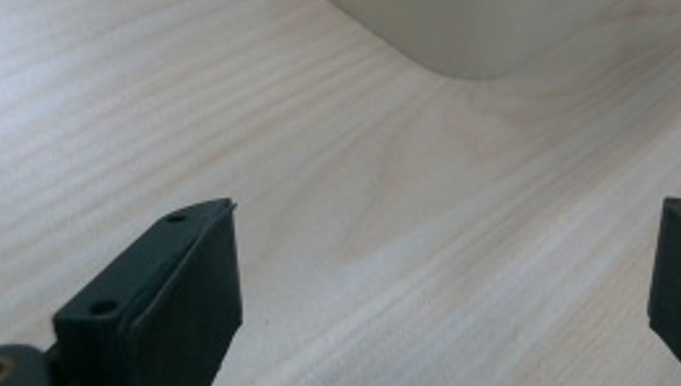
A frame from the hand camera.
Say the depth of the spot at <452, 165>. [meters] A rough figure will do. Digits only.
0.18

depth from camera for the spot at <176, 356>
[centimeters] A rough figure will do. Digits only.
8

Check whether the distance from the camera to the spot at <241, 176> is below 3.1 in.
No.

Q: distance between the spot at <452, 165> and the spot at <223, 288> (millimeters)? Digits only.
106

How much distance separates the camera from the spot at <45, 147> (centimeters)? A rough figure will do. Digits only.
18

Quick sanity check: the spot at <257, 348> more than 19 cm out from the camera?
No.

